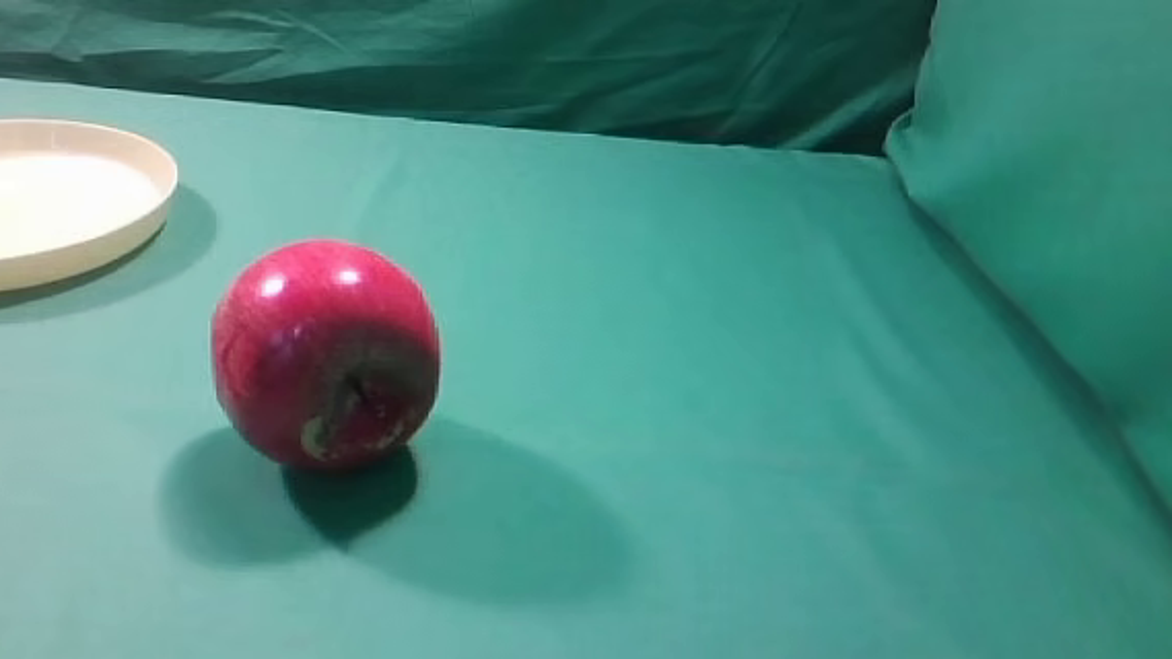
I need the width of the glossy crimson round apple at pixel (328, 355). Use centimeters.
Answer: Best guess: 7.6 centimeters.
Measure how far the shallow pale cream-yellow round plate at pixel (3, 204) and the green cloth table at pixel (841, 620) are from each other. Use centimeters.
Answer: The distance is about 46.3 centimeters.
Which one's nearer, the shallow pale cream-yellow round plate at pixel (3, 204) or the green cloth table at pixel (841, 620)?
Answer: The nearer one is the green cloth table.
